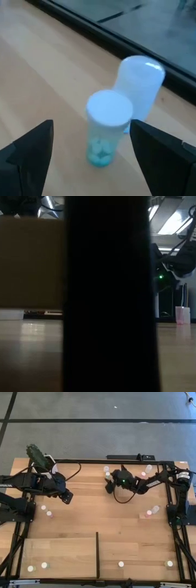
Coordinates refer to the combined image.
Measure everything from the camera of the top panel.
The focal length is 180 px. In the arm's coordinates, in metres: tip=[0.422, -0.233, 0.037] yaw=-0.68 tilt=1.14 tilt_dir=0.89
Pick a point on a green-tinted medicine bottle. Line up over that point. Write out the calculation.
Green-tinted medicine bottle: pixel (103, 133)
Going straight down, the gripper lands at: (96, 126)
Gap right in the image ≈ 0.004 m
Gap up in the image ≈ -0.006 m
Image right, in the arm's axes = (cos(yaw), sin(yaw)) = (cos(-0.68), sin(-0.68)) = (0.778, -0.629)
Image up, in the arm's axes = (-sin(yaw), cos(yaw)) = (0.629, 0.778)
Move = gap right · image right + gap up · image up = 0.004 · (0.778, -0.629) + (-0.006) · (0.629, 0.778) = (-0.001, -0.007) m
Goal = tip + move = (0.422, -0.233) + (-0.001, -0.007) = (0.421, -0.240) m
Distance to move = √((-0.001)² + (-0.007)²) = 0.007 m
Lined up before the move (within 0.02 m)? 0.007 < 0.02, so yes
